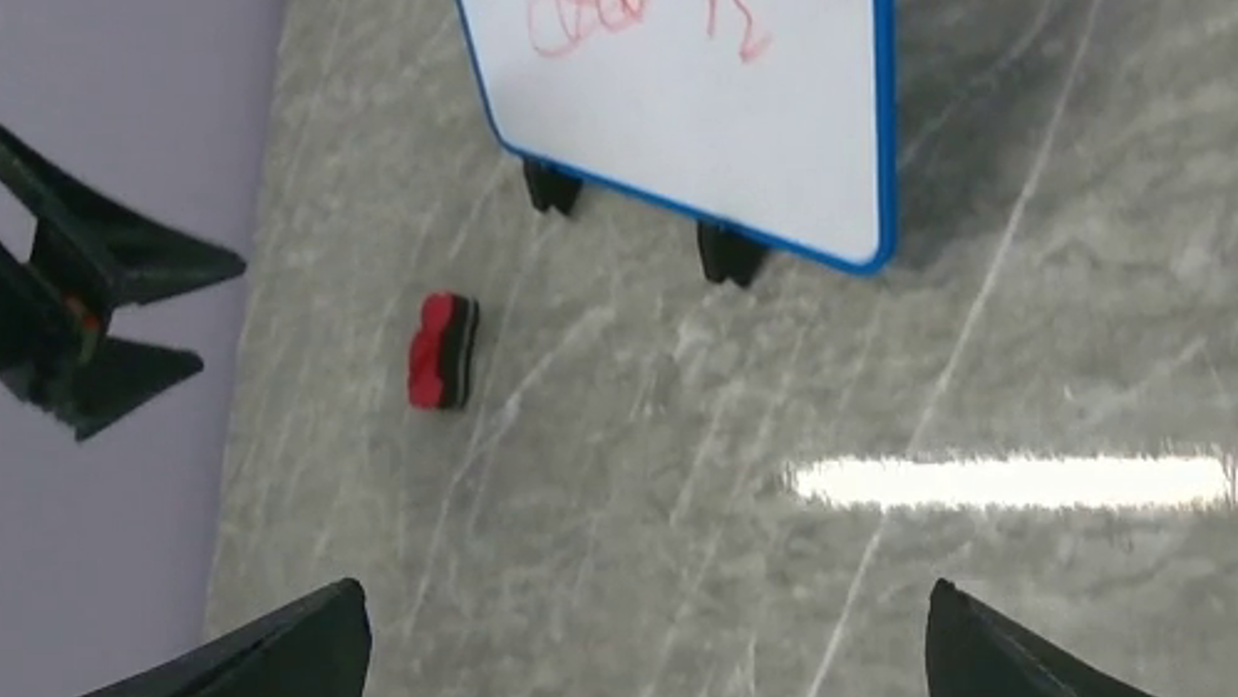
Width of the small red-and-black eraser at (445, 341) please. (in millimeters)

38 mm wide.

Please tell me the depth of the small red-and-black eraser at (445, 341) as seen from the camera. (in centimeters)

59.4 cm from the camera.

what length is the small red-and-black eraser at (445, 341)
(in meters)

My estimate is 0.070 m.

